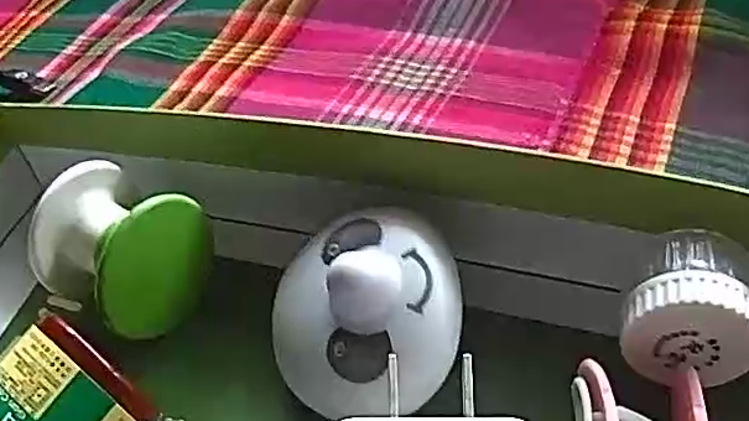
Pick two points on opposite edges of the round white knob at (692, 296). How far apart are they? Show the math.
True size ~ 2.6 cm
Edge pixels: (689, 372), (696, 231)
Apparent size = sqrt((696 - 689)**2 + (372 - 231)**2) = 141 px
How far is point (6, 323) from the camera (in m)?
0.18
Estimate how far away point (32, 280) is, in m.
0.19
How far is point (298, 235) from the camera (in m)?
0.17
